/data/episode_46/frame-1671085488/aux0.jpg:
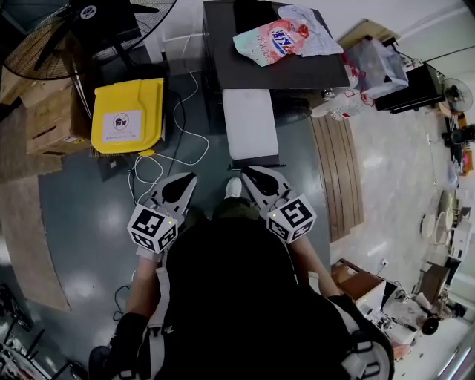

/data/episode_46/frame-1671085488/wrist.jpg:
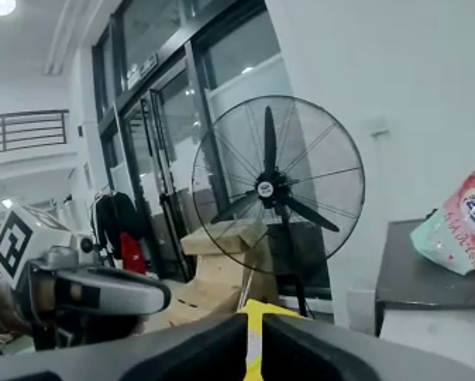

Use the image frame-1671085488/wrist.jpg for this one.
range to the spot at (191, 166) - 7 ft
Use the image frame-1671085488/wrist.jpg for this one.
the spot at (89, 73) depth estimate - 11 ft
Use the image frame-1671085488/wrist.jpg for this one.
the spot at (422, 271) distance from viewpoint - 1 ft
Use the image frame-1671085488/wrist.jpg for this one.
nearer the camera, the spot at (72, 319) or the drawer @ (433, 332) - the spot at (72, 319)
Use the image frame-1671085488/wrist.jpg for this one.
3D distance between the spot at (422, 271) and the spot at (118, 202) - 11 ft
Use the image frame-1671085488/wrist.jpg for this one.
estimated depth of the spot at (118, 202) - 9 ft
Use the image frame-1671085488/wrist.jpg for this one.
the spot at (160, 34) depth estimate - 7 ft
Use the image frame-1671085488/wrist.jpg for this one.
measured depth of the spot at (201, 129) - 6 ft
